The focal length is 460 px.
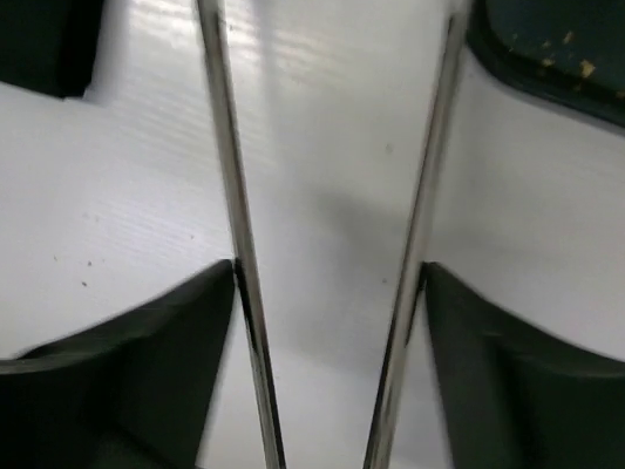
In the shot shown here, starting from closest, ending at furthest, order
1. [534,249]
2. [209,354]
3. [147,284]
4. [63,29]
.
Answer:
1. [209,354]
2. [63,29]
3. [534,249]
4. [147,284]

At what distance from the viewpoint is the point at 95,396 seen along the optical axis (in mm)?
73

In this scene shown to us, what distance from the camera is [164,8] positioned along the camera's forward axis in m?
0.190

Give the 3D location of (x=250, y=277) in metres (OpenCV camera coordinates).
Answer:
(-0.029, 0.020, 0.223)

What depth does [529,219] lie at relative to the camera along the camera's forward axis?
0.667 ft

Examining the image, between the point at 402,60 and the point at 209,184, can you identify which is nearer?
the point at 402,60

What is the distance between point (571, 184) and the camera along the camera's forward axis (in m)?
0.197

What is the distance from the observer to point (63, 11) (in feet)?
0.589

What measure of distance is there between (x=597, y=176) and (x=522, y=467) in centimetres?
17.1

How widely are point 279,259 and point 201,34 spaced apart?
104 millimetres

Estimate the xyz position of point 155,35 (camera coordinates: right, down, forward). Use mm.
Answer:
(-66, -84, 194)

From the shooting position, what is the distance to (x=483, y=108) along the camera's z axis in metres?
0.191

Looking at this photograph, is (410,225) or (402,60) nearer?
(402,60)

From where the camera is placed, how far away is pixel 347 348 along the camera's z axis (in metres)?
0.230

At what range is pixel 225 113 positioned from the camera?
20.1 cm

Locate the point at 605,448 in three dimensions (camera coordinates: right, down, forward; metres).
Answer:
(0.032, 0.024, 0.049)

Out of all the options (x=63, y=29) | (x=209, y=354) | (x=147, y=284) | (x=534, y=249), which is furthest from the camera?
(x=147, y=284)

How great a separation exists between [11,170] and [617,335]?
29.7cm

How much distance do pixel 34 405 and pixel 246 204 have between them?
0.514ft

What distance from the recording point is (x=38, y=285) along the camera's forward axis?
0.234 metres

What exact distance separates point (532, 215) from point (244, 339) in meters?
0.150

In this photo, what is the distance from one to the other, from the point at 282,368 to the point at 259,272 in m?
0.053

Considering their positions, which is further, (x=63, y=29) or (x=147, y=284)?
(x=147, y=284)
